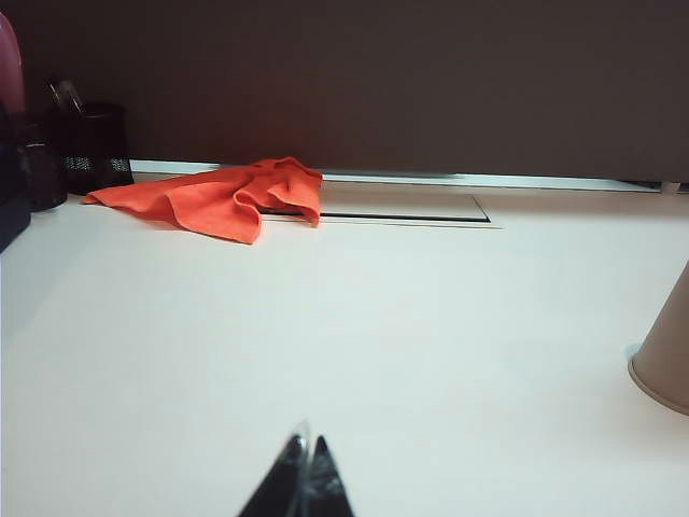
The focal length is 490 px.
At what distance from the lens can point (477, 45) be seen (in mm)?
612

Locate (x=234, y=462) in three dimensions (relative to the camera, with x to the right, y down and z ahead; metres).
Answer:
(-0.068, 0.115, 0.278)

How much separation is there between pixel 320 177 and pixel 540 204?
1.003ft

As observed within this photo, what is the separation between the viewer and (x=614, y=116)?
665mm

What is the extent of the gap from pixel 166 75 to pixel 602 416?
0.599 metres

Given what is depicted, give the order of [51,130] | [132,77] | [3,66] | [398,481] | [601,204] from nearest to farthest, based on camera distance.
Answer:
[398,481], [3,66], [51,130], [132,77], [601,204]

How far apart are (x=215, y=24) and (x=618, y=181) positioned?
2.041 ft

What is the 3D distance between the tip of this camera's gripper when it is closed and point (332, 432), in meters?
0.216

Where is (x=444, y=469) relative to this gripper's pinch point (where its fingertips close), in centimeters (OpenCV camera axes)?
(6.1, 8.2, 18.7)

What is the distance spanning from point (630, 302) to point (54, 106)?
66.0 cm

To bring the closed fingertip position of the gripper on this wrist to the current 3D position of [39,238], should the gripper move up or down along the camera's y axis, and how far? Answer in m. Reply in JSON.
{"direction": "up", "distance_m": 0.060}

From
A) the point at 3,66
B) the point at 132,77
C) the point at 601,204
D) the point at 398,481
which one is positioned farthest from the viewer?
the point at 601,204

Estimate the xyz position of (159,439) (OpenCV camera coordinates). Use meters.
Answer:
(-0.114, 0.106, 0.289)

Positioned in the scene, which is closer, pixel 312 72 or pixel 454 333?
pixel 454 333

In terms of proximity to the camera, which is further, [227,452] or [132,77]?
[132,77]

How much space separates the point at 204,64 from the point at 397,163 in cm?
28.1

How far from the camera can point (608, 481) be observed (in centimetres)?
27.9

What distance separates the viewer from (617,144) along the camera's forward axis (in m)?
0.687

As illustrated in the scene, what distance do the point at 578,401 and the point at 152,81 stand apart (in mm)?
593

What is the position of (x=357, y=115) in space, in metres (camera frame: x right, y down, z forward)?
(0.006, -0.192, 0.650)

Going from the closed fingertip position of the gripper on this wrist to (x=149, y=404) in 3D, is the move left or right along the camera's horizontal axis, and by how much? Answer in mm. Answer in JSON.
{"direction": "left", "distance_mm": 121}

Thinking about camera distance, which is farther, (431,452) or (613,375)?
(613,375)

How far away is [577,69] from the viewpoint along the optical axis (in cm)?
63.2

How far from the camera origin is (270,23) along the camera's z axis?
1.937 ft

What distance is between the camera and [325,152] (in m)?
0.675

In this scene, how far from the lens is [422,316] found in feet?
1.368

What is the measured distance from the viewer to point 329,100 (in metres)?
0.639
